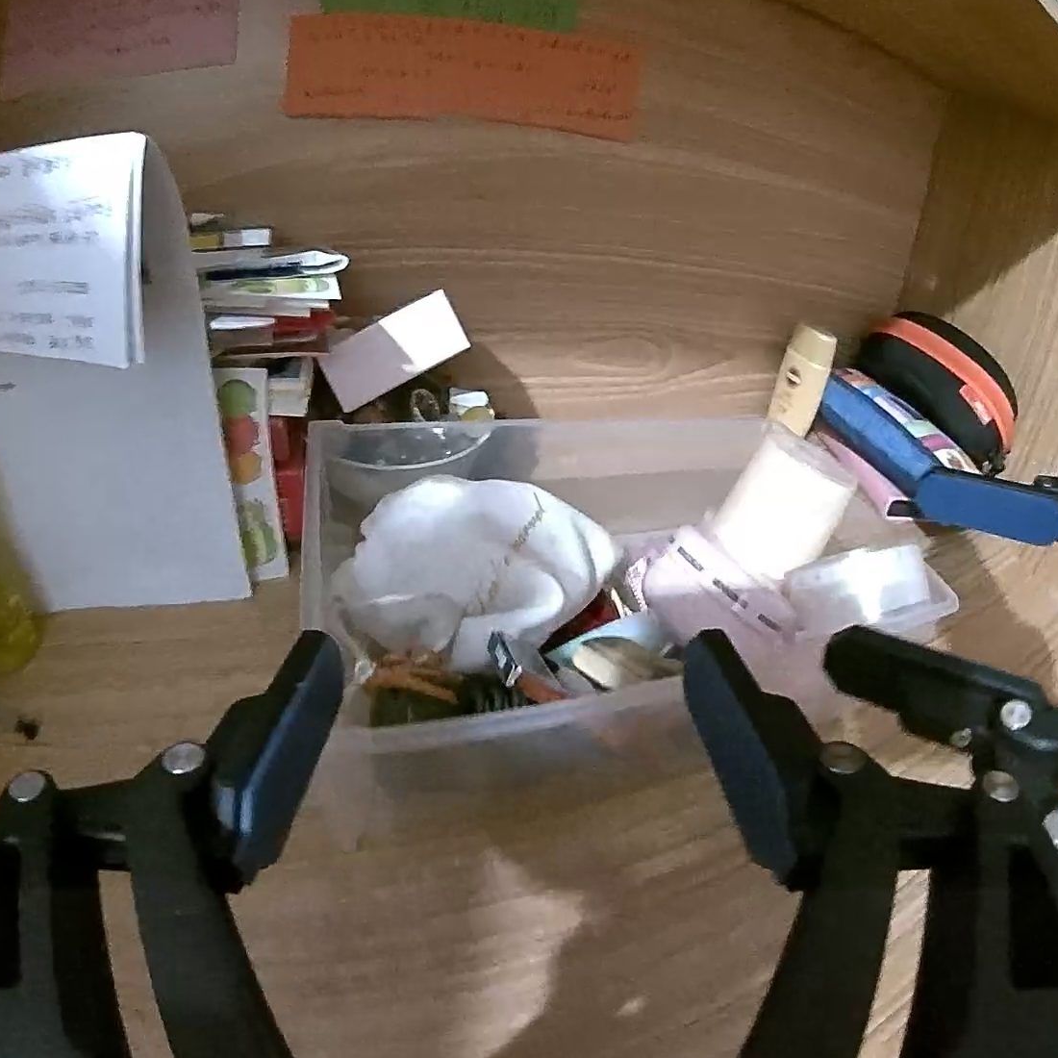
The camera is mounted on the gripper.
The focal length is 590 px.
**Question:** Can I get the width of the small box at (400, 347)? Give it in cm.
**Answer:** approximately 3.3 centimeters

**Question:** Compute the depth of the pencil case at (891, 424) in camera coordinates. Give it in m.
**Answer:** approximately 0.373 meters

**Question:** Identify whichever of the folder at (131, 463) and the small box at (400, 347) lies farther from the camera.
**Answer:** the small box

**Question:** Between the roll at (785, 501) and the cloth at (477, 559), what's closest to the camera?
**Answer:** the cloth

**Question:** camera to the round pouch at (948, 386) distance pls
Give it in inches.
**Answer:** approximately 14.0 inches

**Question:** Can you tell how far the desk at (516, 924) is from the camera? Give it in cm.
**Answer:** approximately 15.6 centimeters

